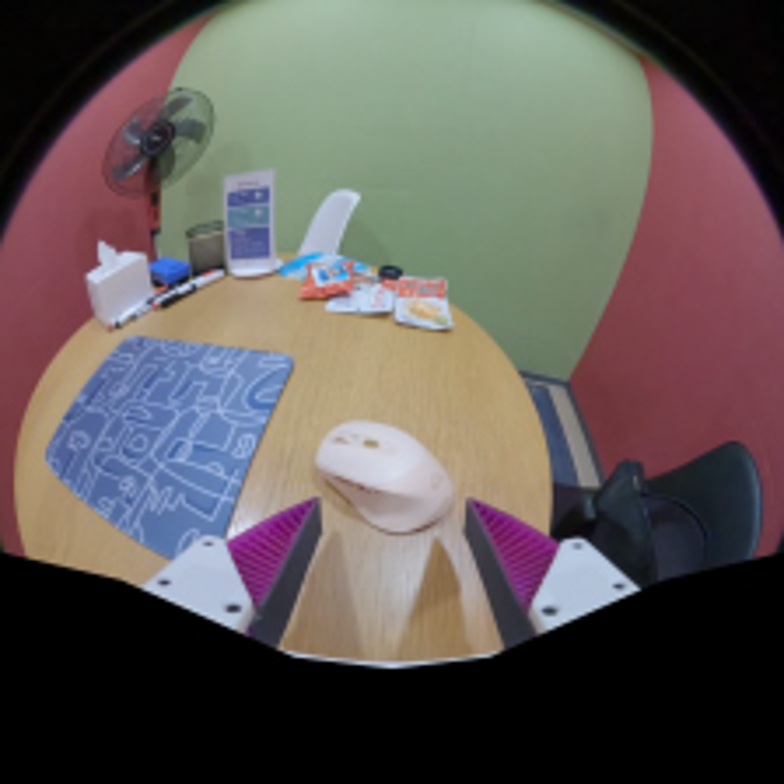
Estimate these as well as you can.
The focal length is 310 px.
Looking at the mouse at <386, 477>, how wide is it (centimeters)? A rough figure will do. about 7 centimeters
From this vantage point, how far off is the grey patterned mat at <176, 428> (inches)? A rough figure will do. about 9 inches
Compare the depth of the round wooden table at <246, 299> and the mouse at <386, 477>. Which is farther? the round wooden table
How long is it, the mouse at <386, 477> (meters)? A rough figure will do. about 0.10 meters
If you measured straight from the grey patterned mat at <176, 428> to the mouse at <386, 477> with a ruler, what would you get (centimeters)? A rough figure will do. about 21 centimeters
